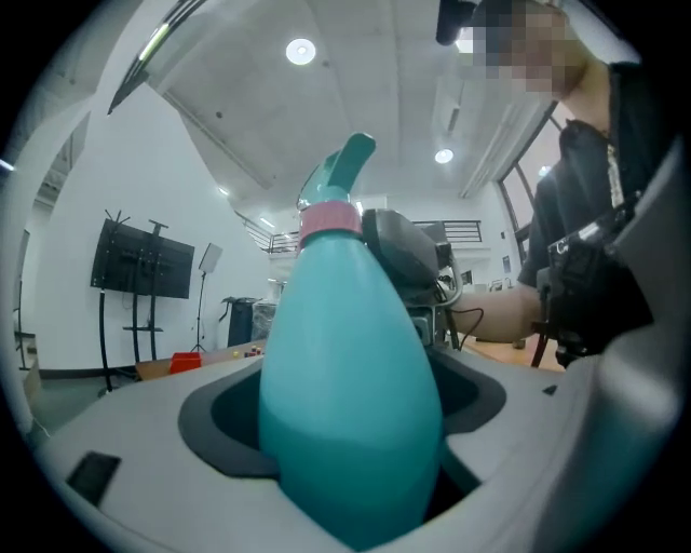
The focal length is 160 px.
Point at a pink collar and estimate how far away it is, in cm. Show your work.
Location: (330, 221)
Endpoints: (301, 228), (358, 213)
Apparent span = √((358 - 301)² + (228 - 213)²) = 59 px
True span ≈ 2.9 cm
Depth = focal length × true span / apparent span = 160 × 2.9 / 59 = 7.9 cm
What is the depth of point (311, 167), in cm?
441.1
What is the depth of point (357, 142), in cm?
7.8
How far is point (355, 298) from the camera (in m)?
0.055
